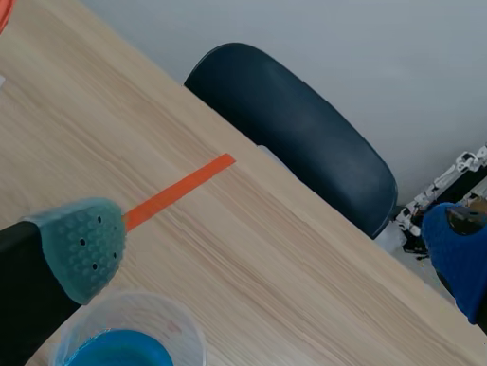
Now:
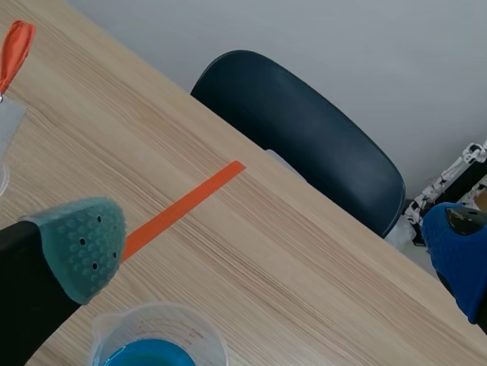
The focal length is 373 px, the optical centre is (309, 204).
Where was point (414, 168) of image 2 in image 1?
[407, 174]
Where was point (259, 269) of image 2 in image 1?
[244, 264]
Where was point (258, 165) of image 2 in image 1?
[249, 159]
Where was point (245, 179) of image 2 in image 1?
[235, 173]
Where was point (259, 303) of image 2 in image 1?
[242, 299]
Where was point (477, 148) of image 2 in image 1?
[471, 157]
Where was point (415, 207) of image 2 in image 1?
[407, 213]
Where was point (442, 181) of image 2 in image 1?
[435, 188]
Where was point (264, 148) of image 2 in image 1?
[257, 143]
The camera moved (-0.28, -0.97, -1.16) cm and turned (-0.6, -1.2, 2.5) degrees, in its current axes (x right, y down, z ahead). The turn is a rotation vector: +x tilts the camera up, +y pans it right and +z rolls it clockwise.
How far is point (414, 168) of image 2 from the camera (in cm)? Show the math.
Match in image 1: (407, 174)
Lens distortion: small
Corrected for the turn = (407, 174) rotated by (0.6, 1.2, -2.5) degrees = (414, 165)
Disparity in y = 165 − 168 = -3 px, too small to triangulate
Depth by eye ≈ 183.2 cm
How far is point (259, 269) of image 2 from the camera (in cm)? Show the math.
Match in image 1: (244, 264)
Lens distortion: small
Corrected for the turn = (244, 264) rotated by (0.6, 1.2, -2.5) degrees = (255, 262)
Disparity in y = 262 − 269 = -7 px, too small to triangulate
Depth by eye ≈ 44.9 cm
